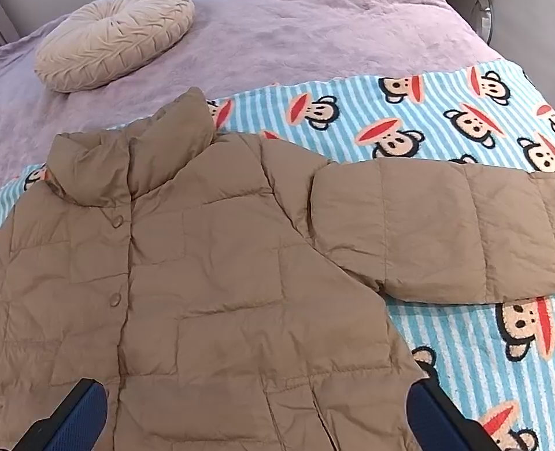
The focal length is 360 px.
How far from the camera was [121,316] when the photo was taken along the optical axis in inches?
12.77

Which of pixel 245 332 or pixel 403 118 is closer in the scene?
pixel 245 332

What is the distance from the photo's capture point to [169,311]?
32.2cm

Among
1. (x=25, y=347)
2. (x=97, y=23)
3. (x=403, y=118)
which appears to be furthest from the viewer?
(x=97, y=23)

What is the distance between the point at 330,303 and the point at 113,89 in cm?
58.2

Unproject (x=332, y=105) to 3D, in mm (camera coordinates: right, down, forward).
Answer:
(78, -172, 482)

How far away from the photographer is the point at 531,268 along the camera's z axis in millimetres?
286

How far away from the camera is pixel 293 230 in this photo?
350 mm

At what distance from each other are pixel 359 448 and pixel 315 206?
0.752ft

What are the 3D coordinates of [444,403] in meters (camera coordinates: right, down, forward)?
(0.048, 0.048, 0.083)

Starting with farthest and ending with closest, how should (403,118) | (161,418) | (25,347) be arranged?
(403,118) → (25,347) → (161,418)

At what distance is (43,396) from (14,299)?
150 millimetres

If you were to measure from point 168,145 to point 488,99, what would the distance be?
45.2 cm

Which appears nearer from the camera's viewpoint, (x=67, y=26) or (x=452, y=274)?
(x=452, y=274)

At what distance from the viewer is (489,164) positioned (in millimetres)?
374

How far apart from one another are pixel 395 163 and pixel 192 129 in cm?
23.5

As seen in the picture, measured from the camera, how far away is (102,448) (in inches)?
9.29

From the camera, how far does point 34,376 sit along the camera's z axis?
290 mm

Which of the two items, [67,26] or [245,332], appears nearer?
[245,332]

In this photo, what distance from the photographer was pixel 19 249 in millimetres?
383

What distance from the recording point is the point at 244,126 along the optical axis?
472 millimetres

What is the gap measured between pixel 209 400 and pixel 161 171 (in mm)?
261

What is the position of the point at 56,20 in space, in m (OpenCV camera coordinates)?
(-0.817, -0.842, 1.017)
